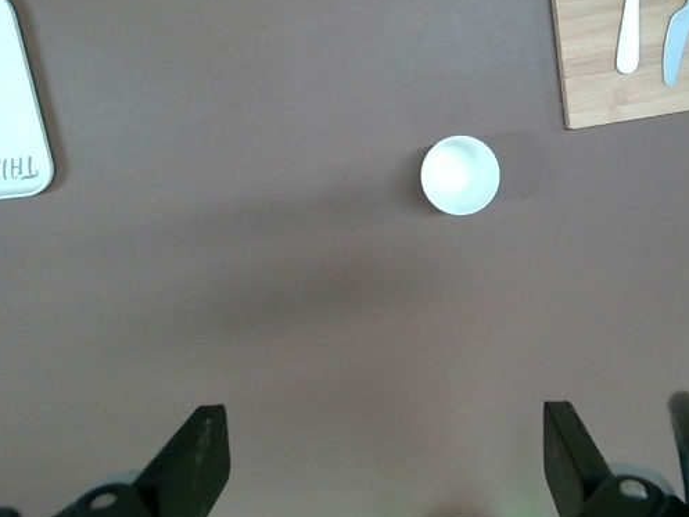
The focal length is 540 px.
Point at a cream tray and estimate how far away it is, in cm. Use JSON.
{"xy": [4, 104], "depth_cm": 57.3}
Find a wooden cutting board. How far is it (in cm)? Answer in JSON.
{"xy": [599, 47], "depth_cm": 55.8}
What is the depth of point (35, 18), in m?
0.56
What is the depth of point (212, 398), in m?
0.65
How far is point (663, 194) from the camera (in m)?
0.61
